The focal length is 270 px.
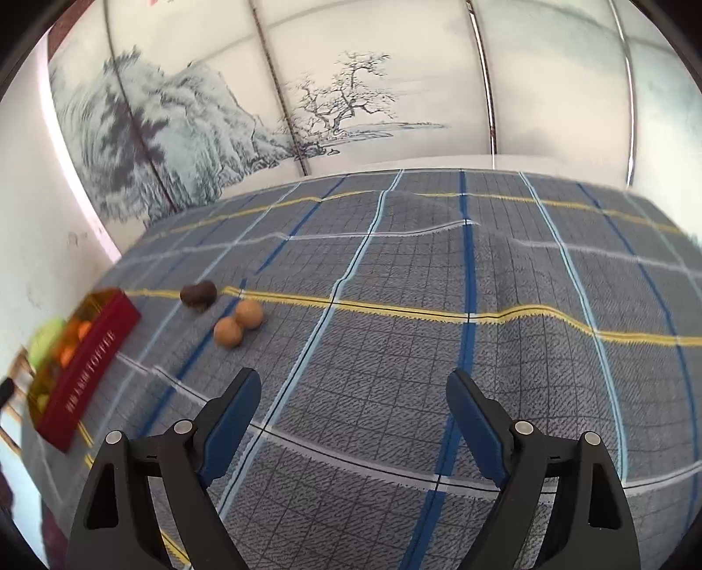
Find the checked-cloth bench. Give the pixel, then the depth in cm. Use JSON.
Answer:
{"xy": [438, 350], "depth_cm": 16.0}

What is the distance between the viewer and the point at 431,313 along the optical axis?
18.4 cm

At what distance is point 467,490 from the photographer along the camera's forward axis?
3.72 inches

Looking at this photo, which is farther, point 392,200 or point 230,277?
point 392,200

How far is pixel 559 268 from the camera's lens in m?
0.18

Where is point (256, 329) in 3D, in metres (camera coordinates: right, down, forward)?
(-0.080, 0.027, 0.215)

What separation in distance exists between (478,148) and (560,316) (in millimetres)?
556

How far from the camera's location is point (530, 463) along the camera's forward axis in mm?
50

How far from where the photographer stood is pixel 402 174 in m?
0.41

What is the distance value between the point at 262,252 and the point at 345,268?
0.12 m

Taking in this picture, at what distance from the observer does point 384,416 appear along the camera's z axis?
0.450ft

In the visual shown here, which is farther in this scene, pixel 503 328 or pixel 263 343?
pixel 263 343

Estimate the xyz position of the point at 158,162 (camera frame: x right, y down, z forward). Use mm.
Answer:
(-628, -438, 626)

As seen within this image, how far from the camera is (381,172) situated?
44.0cm

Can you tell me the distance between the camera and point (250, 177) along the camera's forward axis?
0.68m

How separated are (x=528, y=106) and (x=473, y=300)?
59.8 cm

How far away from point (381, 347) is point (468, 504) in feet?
0.36

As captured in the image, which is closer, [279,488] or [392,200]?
[279,488]
